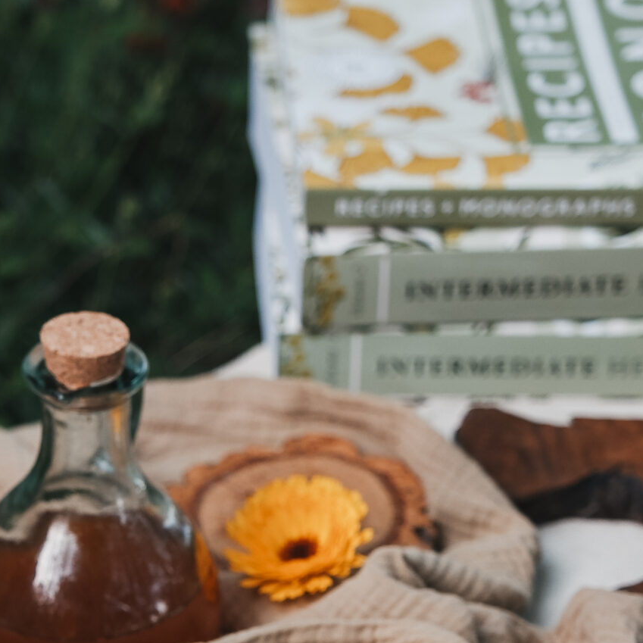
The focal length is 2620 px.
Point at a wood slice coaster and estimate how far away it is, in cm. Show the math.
Pixel: (305, 462)
Endpoints: (198, 528), (422, 483)
Span in pixels = √((422 − 198)² + (528 − 483)²) = 228 px
Real span ≈ 8.7 cm
Distance = focal length × real span / span in pixels = 2620 × 8.7 / 228 = 100.0 cm
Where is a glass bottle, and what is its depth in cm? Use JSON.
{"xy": [80, 532], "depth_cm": 88.5}
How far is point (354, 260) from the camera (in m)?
1.10
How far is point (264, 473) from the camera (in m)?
1.01
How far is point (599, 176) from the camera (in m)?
1.10
